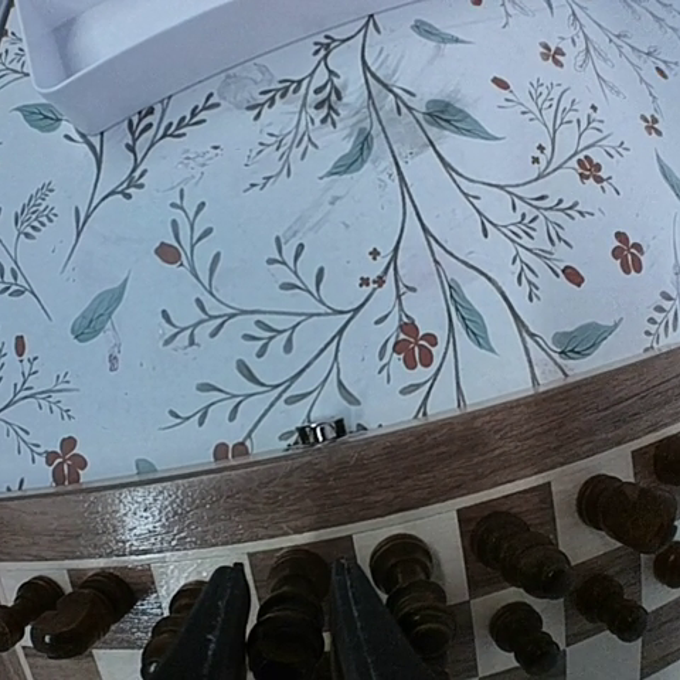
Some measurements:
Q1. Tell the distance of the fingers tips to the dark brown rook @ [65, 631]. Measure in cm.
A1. ~5.9 centimetres

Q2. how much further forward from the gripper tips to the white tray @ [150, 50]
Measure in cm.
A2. ~11.3 centimetres

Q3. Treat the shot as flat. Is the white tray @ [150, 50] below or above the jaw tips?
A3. above

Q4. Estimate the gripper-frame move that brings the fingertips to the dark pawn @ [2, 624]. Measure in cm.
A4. left by 7.9 centimetres, down by 3.0 centimetres, back by 0.2 centimetres

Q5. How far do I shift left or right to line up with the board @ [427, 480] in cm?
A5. right by 4.0 centimetres

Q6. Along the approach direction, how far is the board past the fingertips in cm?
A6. ~3.6 centimetres

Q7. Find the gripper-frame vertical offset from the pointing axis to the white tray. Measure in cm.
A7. up by 11.6 centimetres

